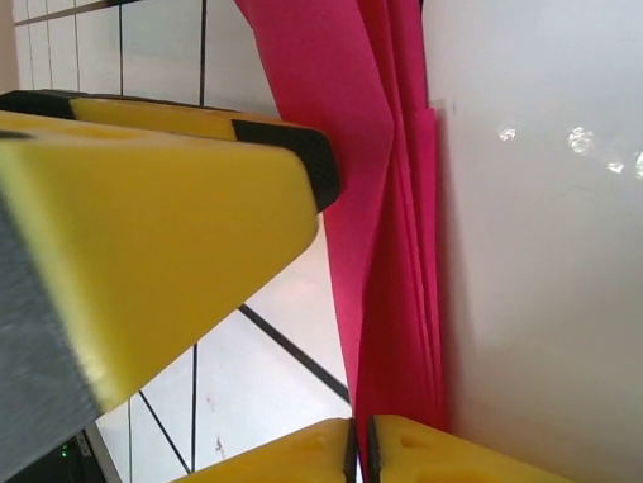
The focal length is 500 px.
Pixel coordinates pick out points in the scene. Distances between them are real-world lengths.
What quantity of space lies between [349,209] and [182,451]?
17.8 centimetres

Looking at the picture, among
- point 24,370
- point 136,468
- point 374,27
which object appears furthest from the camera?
point 136,468

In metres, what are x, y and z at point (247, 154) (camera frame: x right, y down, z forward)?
(-0.010, -0.012, 0.071)

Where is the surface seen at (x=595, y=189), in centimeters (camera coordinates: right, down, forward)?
(3.9, -0.7, 6.9)

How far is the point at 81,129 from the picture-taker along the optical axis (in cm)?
7.0

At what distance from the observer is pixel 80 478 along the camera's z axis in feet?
1.37

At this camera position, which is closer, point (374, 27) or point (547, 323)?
point (547, 323)

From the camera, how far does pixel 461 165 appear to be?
88 mm

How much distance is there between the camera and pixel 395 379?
3.98 inches

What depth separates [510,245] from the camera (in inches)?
3.20

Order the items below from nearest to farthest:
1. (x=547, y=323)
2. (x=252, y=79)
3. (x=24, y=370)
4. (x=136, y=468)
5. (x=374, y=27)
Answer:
1. (x=24, y=370)
2. (x=547, y=323)
3. (x=374, y=27)
4. (x=252, y=79)
5. (x=136, y=468)

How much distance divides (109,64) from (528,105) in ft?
0.82

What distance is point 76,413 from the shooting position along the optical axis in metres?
0.06

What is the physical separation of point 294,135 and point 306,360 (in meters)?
0.06

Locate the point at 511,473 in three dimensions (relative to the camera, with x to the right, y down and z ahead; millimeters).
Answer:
(26, 31, 65)

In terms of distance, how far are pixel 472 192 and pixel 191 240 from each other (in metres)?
0.05

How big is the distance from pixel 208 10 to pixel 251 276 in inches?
4.98

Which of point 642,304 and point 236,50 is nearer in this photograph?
point 642,304

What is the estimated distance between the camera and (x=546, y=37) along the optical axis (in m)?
0.07

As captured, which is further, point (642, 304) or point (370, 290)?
point (370, 290)

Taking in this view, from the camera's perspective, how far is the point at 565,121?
0.236ft

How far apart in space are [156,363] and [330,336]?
6.6 cm

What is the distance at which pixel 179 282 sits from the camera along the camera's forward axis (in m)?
0.07
